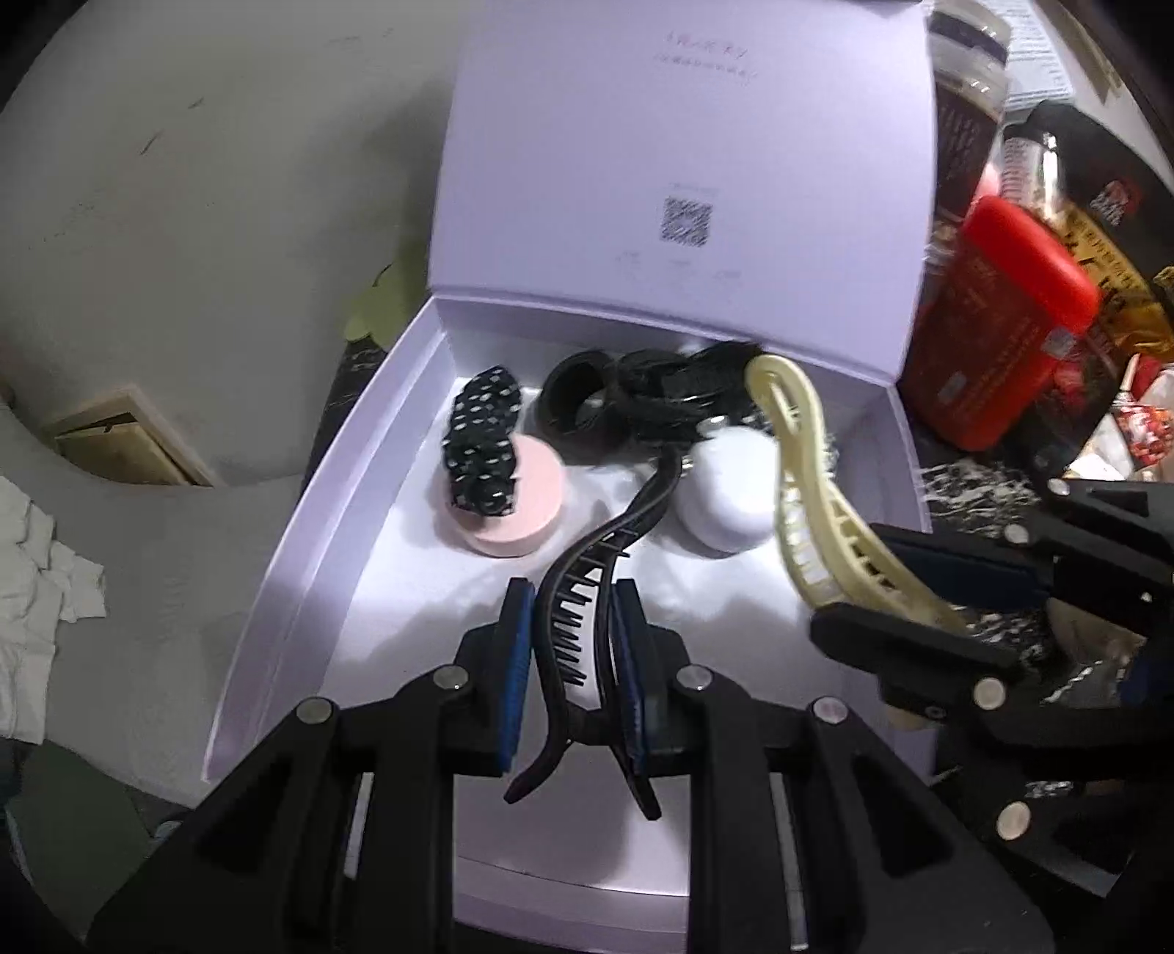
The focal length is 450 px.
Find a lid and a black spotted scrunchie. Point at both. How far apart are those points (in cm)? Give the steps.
Lid: pixel (727, 166), depth ≈ 14.7 cm
Black spotted scrunchie: pixel (478, 452), depth ≈ 14.8 cm
Offset across the image ≈ 15.2 cm
Depth offset = 14.8 - 14.7 = 0.1 cm
Total distance = sqrt(offset across the image^2 + depth offset^2) = sqrt(15.2^2 + 0.1^2) = 15.2 cm
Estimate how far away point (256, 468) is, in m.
0.572
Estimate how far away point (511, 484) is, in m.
0.153
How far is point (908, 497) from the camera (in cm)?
14.5
